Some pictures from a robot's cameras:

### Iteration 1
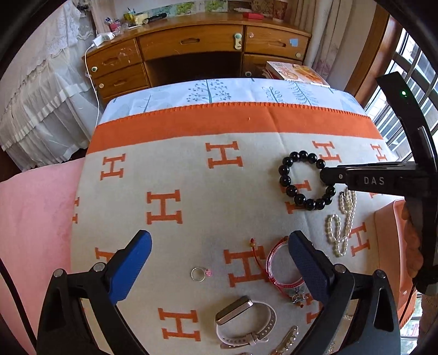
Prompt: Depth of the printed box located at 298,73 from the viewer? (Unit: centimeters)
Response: approx. 52.2 cm

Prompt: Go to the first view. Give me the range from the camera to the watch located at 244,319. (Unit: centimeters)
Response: approx. 14.3 cm

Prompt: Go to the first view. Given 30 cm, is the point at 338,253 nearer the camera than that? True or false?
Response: true


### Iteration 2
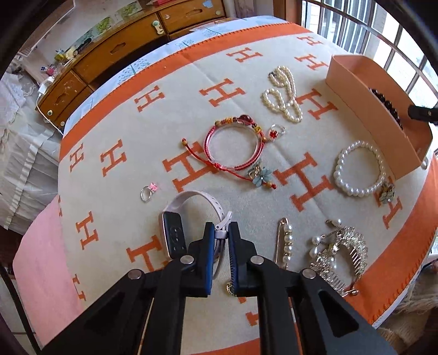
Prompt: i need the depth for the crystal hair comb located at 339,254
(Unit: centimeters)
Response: approx. 11.7 cm

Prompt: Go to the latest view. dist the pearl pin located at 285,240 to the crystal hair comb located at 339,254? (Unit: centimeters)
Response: approx. 5.9 cm

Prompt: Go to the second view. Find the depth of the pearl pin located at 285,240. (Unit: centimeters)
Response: approx. 13.2 cm

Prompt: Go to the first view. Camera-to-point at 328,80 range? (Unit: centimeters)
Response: approx. 66.0 cm

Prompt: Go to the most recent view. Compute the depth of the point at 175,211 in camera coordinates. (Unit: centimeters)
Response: approx. 15.9 cm

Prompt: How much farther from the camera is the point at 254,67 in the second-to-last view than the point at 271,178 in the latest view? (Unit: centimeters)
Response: 54.7 cm

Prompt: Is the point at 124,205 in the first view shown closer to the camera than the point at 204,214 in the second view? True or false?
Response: false

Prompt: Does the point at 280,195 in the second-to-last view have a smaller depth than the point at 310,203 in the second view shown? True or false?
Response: false

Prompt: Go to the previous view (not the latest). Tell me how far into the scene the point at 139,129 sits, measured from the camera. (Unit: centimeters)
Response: approx. 25.7 cm

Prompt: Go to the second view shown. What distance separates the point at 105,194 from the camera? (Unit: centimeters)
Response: approx. 18.4 cm

